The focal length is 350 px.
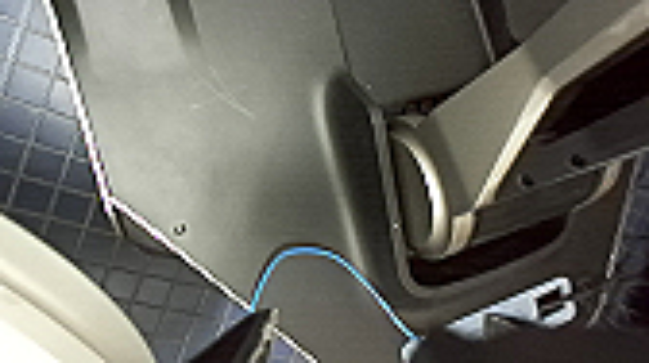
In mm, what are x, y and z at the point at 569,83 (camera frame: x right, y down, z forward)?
(139, -60, 190)

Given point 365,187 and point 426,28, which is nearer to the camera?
point 365,187

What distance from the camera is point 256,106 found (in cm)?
30.4

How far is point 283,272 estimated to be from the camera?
0.313 metres

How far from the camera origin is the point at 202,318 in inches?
24.30

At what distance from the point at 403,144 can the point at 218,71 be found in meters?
0.168

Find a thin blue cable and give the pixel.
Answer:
[310,252]

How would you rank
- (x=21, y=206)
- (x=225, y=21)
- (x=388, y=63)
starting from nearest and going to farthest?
(x=225, y=21)
(x=388, y=63)
(x=21, y=206)

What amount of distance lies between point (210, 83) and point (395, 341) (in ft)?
0.989

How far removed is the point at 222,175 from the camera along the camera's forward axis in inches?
11.72

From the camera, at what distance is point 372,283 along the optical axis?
335mm

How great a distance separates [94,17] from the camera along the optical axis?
0.889ft

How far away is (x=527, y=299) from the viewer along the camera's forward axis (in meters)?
0.383

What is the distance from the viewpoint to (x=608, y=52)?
0.174 meters

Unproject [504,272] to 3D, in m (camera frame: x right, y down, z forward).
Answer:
(0.185, 0.082, 0.345)

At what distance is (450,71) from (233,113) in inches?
9.56

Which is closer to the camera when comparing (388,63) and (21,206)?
(388,63)

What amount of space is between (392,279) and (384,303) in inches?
1.08
